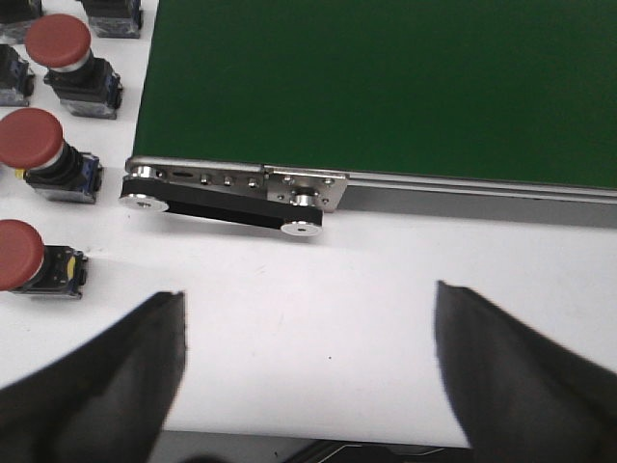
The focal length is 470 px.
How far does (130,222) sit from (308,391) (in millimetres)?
168

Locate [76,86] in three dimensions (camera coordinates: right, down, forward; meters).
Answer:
(-0.155, -0.082, 0.317)

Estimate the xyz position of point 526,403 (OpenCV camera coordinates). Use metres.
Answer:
(0.038, 0.034, 0.083)

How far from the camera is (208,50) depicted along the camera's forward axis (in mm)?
300

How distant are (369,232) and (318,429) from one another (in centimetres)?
13.5

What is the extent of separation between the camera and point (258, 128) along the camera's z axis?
0.935 feet

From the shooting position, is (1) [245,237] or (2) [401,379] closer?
(2) [401,379]

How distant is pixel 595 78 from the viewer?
31.3cm

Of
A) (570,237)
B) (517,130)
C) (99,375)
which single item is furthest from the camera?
(570,237)

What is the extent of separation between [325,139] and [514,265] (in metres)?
0.171

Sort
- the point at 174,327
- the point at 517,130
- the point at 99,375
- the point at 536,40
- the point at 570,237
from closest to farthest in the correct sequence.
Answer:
the point at 99,375 → the point at 174,327 → the point at 517,130 → the point at 536,40 → the point at 570,237

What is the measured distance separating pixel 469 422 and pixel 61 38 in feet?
0.988

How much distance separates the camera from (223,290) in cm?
32.4

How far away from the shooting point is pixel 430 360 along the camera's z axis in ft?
1.045

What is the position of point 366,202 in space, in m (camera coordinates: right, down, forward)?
(0.043, -0.006, 0.351)

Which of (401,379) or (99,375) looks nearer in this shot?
(99,375)

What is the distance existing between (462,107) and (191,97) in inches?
6.64

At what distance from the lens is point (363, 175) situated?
11.14 inches

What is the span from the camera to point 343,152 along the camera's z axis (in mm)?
284

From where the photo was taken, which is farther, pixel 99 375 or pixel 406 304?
pixel 406 304

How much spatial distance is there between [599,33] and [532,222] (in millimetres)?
137

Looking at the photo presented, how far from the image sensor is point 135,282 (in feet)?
1.055

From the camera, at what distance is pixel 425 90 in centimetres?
30.2
